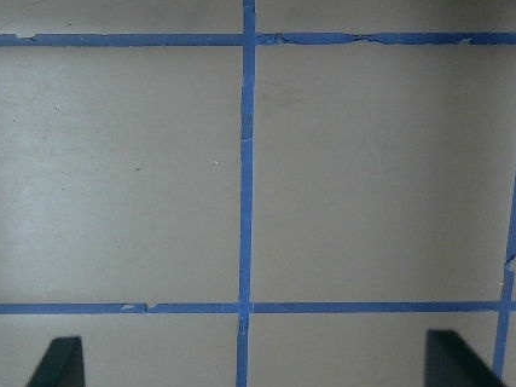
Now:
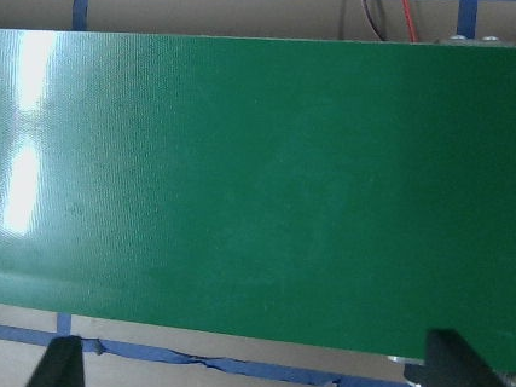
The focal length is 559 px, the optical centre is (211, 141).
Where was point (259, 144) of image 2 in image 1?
out of view
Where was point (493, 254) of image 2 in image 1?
out of view
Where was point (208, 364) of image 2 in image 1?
[370, 39]
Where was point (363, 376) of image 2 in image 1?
[487, 30]
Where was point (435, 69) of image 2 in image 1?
out of view
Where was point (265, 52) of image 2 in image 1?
out of view
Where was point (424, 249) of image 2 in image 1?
out of view
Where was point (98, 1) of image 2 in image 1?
out of view
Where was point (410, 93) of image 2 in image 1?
out of view
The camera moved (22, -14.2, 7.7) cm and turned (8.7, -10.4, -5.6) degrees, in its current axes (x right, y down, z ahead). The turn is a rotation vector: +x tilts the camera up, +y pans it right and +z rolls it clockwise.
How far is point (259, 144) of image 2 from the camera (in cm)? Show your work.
Match in image 1: out of view, so can't triangulate
Depth by eye ≈ 27.8 cm
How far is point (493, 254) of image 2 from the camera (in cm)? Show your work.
Match in image 1: out of view, so can't triangulate
Depth by eye ≈ 26.1 cm
